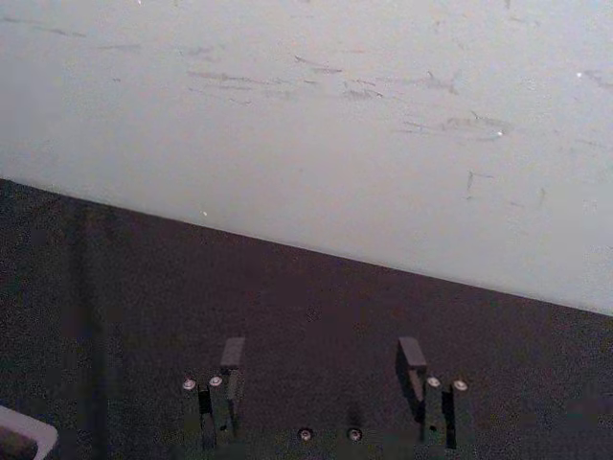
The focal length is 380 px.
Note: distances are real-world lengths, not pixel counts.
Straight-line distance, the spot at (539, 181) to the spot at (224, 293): 0.288 m.
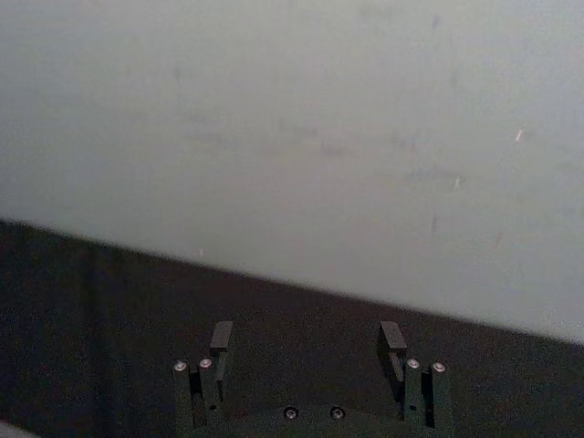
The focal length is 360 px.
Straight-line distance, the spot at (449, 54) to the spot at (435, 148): 0.079 m.
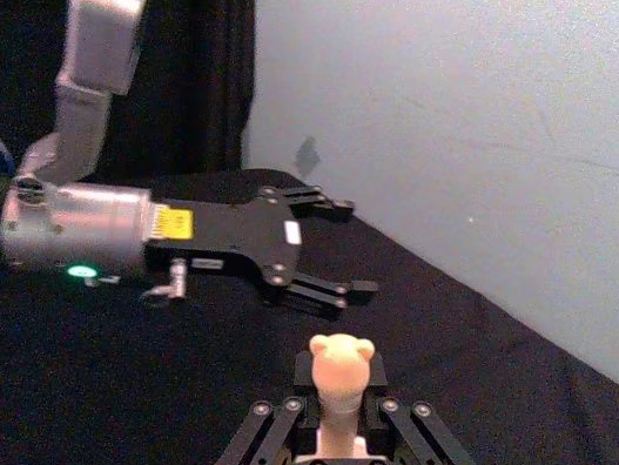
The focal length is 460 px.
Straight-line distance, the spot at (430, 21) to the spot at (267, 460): 0.531 m.
